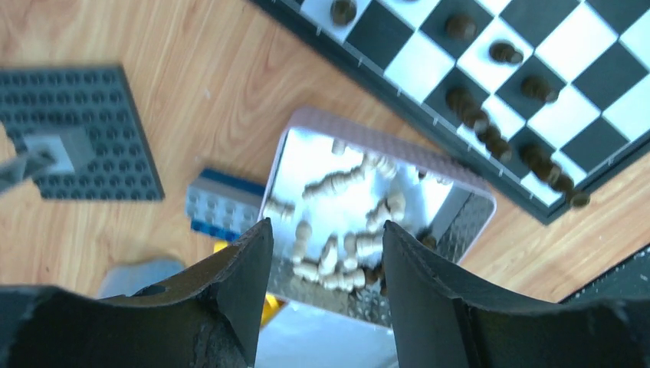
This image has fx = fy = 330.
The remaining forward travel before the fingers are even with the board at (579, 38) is 12.9 centimetres.
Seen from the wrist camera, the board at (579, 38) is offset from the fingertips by 16.2 centimetres to the right.
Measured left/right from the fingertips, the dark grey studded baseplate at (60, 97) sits 23.0 centimetres to the left.
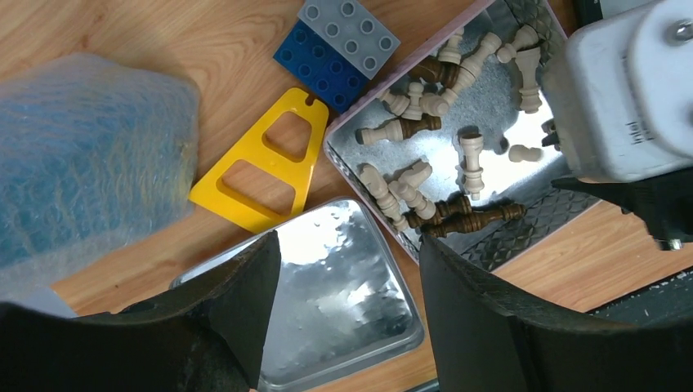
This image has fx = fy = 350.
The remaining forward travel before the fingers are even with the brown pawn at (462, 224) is 9.4 centimetres.
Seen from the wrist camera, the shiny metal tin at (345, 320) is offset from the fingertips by 0.6 centimetres to the left.
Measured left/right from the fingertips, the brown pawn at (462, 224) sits 9.5 centimetres to the right.
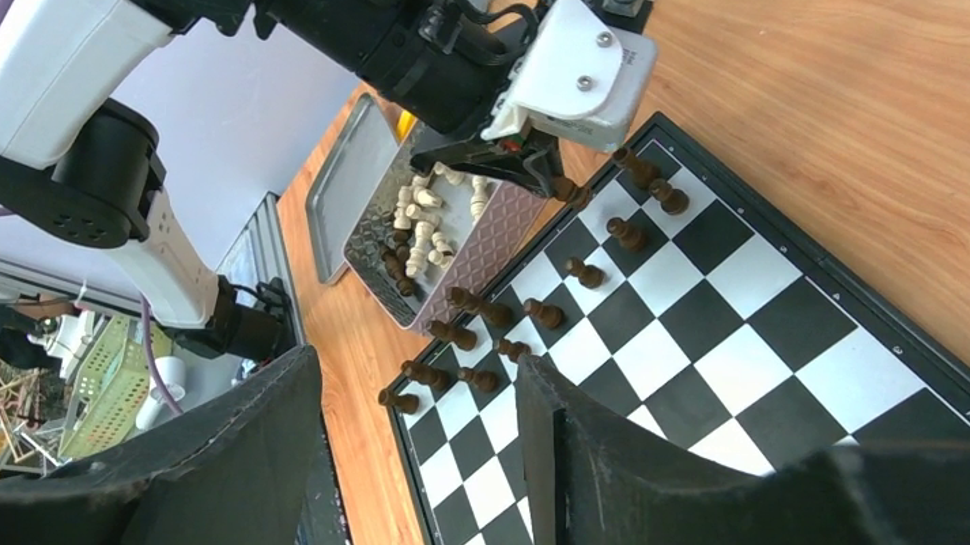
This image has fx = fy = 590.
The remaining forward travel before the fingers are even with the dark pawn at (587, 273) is 17.1 centimetres.
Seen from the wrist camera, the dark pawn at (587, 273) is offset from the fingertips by 10.2 centimetres to the right.
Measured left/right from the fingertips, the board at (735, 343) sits 16.2 centimetres to the right.
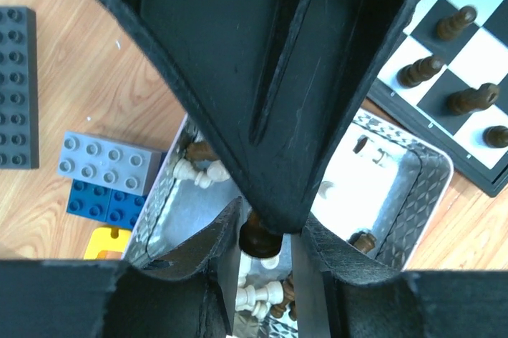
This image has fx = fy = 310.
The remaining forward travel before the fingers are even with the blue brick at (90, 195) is 5.1 centimetres.
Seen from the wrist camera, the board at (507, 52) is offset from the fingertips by 16.9 centimetres to the right.
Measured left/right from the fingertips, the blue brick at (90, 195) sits 13.6 centimetres to the left.
